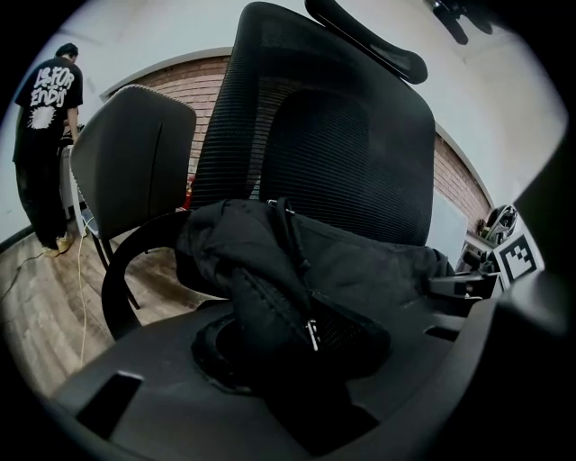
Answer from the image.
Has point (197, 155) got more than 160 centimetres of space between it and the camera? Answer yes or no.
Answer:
no
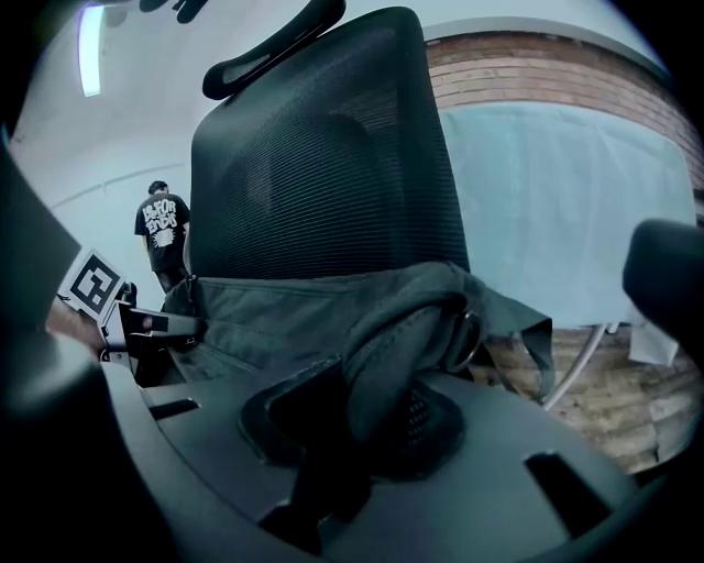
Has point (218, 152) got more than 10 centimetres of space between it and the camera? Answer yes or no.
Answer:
yes
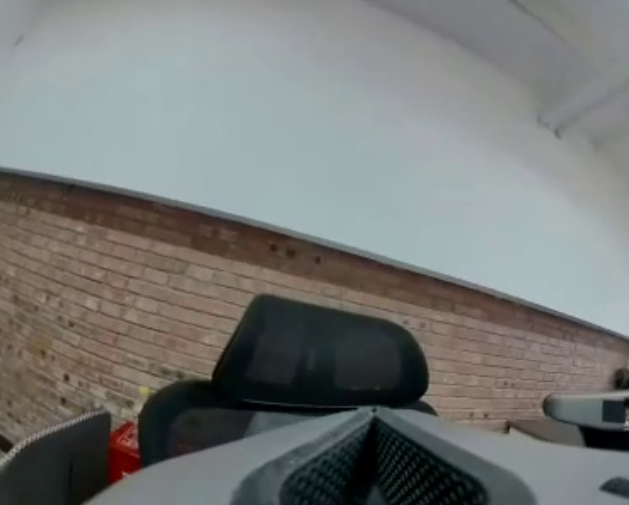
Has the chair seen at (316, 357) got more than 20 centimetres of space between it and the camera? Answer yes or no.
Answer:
yes
